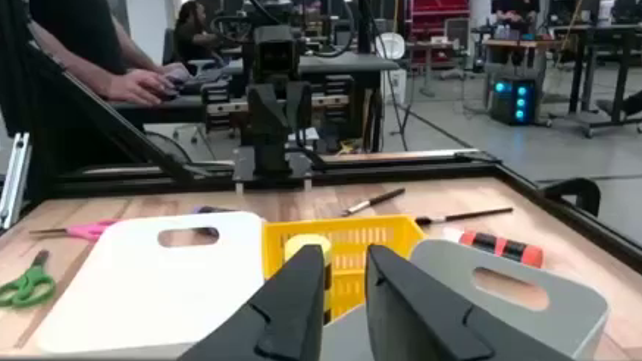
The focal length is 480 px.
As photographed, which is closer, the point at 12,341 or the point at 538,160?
the point at 12,341

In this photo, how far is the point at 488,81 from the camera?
17.362 feet

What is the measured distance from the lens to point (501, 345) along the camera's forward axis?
63mm

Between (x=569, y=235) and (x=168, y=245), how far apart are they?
464mm

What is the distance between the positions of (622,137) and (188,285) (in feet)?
16.675

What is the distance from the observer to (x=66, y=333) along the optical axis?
30.2 cm

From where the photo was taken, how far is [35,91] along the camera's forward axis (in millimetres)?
687

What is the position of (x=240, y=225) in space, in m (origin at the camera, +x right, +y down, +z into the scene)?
(-0.077, 0.042, 0.448)

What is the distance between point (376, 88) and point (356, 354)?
1.068m

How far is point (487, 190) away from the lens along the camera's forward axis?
741 millimetres

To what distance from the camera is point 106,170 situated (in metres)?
0.793

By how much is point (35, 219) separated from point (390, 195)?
50.8 cm

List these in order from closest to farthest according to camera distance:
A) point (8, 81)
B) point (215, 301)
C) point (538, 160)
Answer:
point (215, 301), point (8, 81), point (538, 160)

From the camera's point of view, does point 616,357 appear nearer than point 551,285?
No

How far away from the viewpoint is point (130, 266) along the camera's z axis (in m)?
0.434

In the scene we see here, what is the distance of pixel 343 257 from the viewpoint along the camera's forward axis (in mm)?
499

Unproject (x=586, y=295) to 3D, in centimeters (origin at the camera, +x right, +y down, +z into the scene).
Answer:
(17.2, 7.5, 31.5)

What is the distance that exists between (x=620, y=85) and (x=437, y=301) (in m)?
5.540

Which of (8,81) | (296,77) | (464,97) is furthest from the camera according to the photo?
(464,97)

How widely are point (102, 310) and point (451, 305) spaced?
0.375 meters

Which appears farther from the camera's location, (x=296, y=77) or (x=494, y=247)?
(x=296, y=77)

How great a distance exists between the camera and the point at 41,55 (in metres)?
0.666

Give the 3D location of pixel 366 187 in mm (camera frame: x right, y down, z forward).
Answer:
(71, 11, 759)
